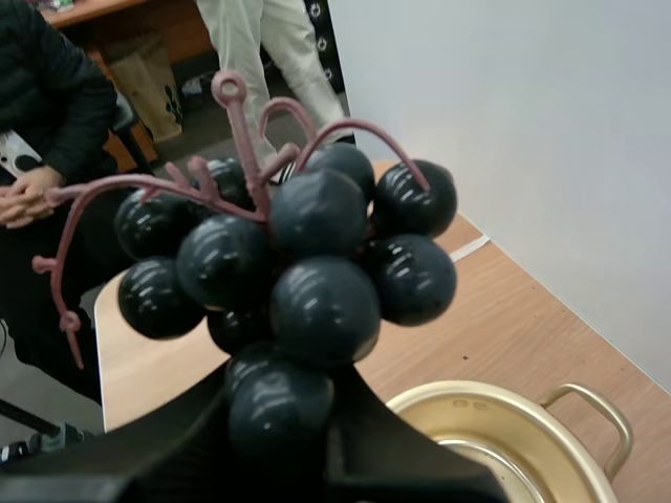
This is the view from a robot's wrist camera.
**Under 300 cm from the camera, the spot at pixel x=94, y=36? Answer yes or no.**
yes

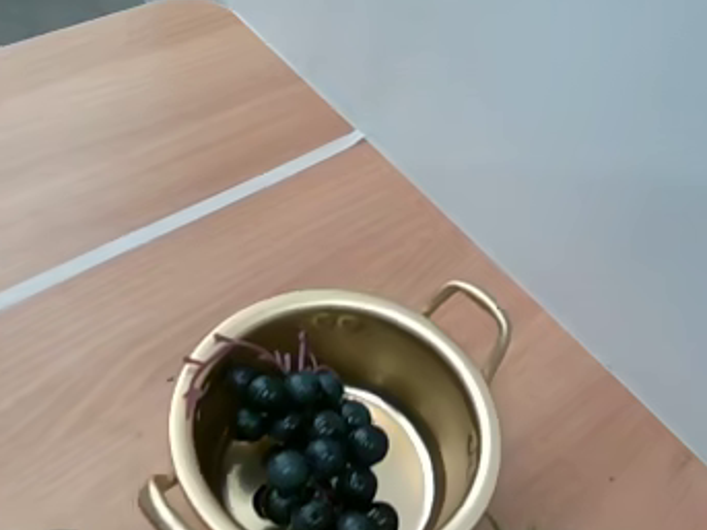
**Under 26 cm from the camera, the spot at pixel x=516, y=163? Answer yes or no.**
no

